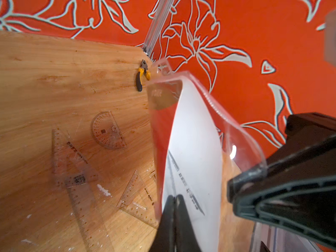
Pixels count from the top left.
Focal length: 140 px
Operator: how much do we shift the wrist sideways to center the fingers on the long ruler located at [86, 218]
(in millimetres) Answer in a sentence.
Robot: To be in line with the long ruler located at [86, 218], the fingertips should slide 134 mm left.
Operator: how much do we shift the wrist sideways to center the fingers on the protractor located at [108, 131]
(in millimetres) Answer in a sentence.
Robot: To be in line with the protractor located at [108, 131], the fingertips should slide 148 mm left.
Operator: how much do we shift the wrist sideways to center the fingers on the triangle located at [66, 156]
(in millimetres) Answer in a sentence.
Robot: To be in line with the triangle located at [66, 156], the fingertips should slide 188 mm left.
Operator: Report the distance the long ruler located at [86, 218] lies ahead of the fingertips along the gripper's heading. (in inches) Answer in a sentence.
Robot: The long ruler located at [86, 218] lies ahead of the gripper tips, along the gripper axis, by 2.6 in.
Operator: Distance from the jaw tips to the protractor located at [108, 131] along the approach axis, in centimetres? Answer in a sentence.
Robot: The protractor located at [108, 131] lies ahead of the gripper tips, along the gripper axis, by 21.0 cm.
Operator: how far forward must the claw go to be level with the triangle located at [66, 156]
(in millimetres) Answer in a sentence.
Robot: Counting only the direction the gripper points, the triangle located at [66, 156] is ahead of the jaw tips by 132 mm.
